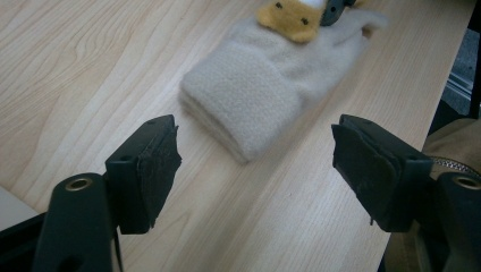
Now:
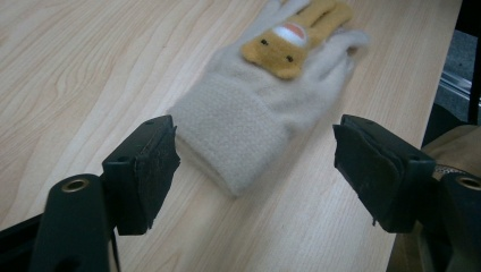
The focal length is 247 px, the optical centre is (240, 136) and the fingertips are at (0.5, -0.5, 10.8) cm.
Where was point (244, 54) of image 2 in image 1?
[258, 19]
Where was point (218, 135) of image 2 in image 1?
[232, 98]
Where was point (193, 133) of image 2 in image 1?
[208, 95]
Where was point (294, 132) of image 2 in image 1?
[307, 99]
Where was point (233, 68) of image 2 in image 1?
[248, 35]
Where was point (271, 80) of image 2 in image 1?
[285, 46]
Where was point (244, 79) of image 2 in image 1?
[259, 46]
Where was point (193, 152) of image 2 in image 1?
[207, 114]
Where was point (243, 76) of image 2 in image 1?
[258, 42]
